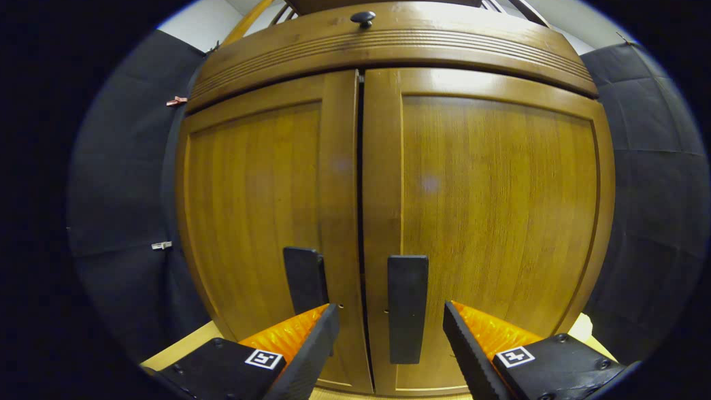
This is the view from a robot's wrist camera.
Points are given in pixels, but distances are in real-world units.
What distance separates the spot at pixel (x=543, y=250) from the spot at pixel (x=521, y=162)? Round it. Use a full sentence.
The spot at pixel (x=543, y=250) and the spot at pixel (x=521, y=162) are 0.10 m apart.
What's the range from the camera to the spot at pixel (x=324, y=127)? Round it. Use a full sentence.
From the viewpoint of this photo, the spot at pixel (x=324, y=127) is 0.18 m away.
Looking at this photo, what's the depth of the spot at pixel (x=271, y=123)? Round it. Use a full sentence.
The spot at pixel (x=271, y=123) is at a depth of 0.20 m.
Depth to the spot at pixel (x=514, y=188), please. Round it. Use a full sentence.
The z-distance from the camera to the spot at pixel (x=514, y=188) is 0.15 m.
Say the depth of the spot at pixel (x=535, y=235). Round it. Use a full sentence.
Along the camera's viewing axis, the spot at pixel (x=535, y=235) is 0.14 m out.
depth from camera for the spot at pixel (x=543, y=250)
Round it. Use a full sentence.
Looking through the camera, the spot at pixel (x=543, y=250) is about 0.14 m away.
